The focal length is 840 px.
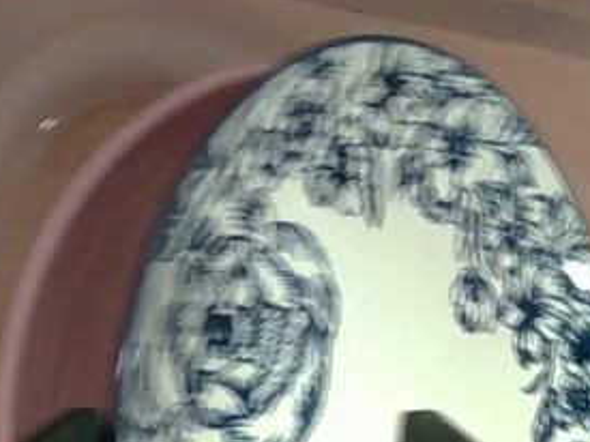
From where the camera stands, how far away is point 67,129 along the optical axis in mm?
275

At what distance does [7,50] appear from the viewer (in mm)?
278

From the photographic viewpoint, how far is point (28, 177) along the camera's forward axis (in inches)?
10.47

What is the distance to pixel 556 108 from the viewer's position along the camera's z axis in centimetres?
35.9

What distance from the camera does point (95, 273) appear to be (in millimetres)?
274

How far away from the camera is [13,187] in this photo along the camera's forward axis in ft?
0.86

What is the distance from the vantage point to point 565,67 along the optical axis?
368mm

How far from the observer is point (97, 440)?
0.449ft
